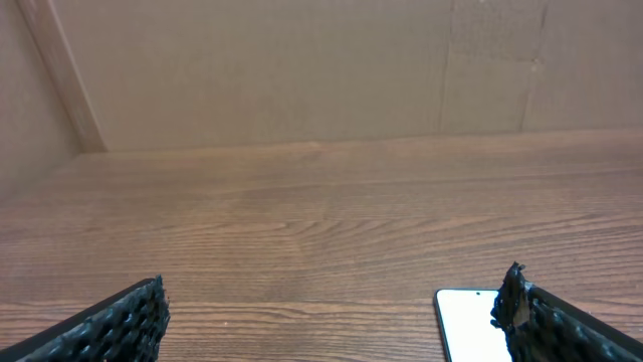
Q1. Judging by depth only, is pixel (454,51) nearer to the viewer than pixel (485,295)? Write 1 for yes and 0 for no.
A1. 0

Q2. I'd like to know how much farther pixel (42,181) is than pixel (485,267) from where the camera is. Reply in plain English.
A2. With pixel (485,267) set to zero depth, pixel (42,181) sits at 0.263 m.

Q3. Depth estimate for pixel (609,245), please. Reply in plain English.
A3. The distance from the camera to pixel (609,245) is 0.333 m.

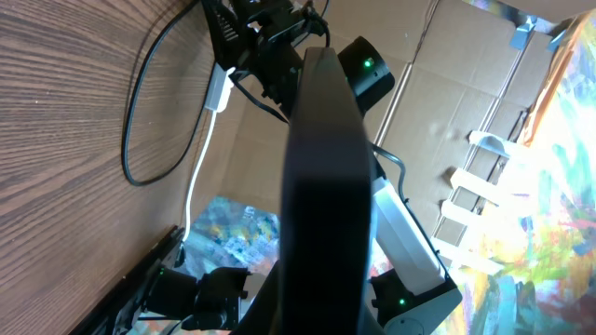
Q4. Judging by depth only, is pixel (397,154) nearer to the viewer than pixel (216,33)? Write 1 for yes and 0 for no.
A4. 0

Q5. I'd like to know how much farther pixel (187,167) is than pixel (368,55) from where the camera is. Reply in plain English.
A5. With pixel (368,55) set to zero depth, pixel (187,167) sits at 0.211 m.

Q6. Depth estimate for pixel (73,132), please. Reply in plain English.
A6. The distance from the camera to pixel (73,132) is 0.219 m.

